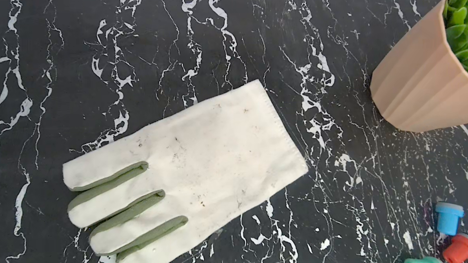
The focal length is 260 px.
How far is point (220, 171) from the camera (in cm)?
30.3
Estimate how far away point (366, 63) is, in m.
0.394
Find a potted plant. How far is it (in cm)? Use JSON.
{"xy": [428, 92], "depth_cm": 28.7}
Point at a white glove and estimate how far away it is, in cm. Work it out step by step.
Location: (169, 182)
Edge pixels: (95, 223), (285, 128)
Span in pixels = sqrt((285 - 95)^2 + (223 - 128)^2) = 212 px
Real span ≈ 23.8 cm
Depth = focal length * real span / span in pixels = 260 * 23.8 / 212 = 29.2 cm
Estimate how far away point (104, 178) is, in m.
0.278
